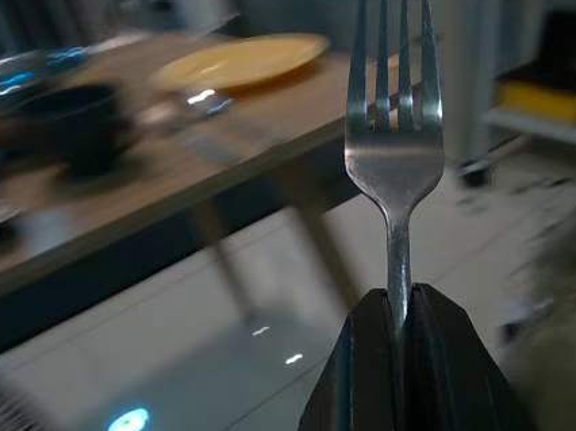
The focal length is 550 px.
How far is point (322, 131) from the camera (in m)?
0.540
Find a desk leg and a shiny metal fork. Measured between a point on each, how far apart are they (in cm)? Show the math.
Desk leg: at (208, 227), depth ≈ 109.7 cm
Shiny metal fork: at (395, 165), depth ≈ 12.7 cm
Gap in the image plane ≈ 26.6 cm
Depth gap = 109.7 - 12.7 = 97.0 cm
Total distance = sqrt(gap in the image plane^2 + depth gap^2) = sqrt(26.6^2 + 97.0^2) = 100.6 cm
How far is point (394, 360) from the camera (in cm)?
9.0
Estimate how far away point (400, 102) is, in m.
0.138
